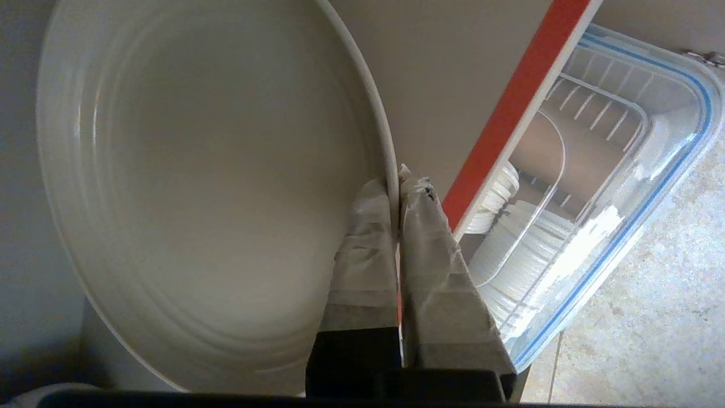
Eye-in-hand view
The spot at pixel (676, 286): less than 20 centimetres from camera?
No.
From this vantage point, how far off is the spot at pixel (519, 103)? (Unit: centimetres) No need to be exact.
~11 centimetres.
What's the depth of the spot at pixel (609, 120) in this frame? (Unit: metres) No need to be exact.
~0.26 metres.
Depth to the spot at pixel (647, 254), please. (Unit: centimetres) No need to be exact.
~51 centimetres.
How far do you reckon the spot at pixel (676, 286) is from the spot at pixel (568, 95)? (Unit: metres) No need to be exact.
~0.40 metres.
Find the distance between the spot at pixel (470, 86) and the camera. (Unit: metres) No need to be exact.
~0.12 metres.
